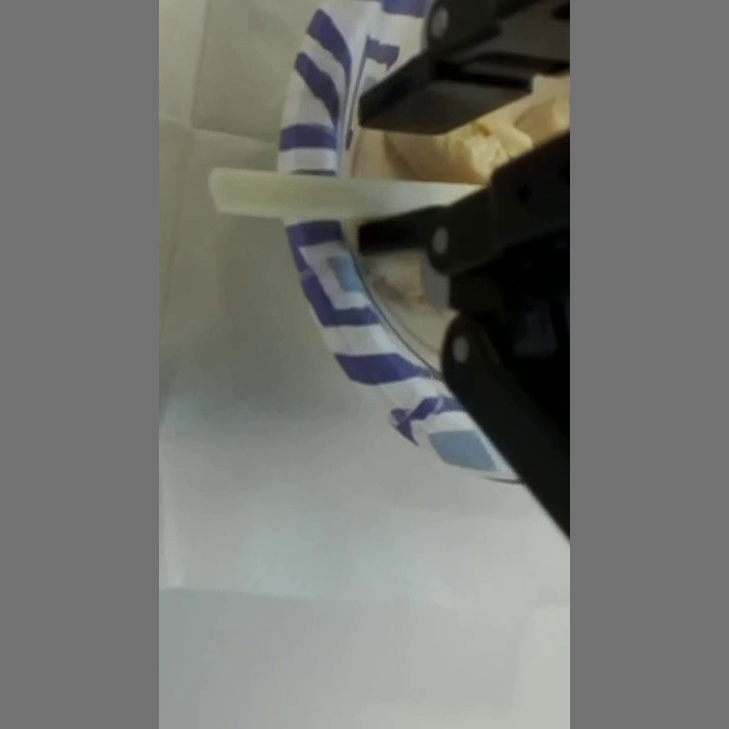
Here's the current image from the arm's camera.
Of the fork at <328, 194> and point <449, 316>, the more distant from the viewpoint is point <449, 316>.
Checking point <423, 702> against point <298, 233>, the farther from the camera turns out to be point <423, 702>.
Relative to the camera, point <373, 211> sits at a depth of 16.9 cm.
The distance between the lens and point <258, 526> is 19.6 cm.
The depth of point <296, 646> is 20.2 cm.
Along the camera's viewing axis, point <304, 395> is 20.1 cm out.
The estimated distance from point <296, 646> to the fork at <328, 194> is 11.9 cm.
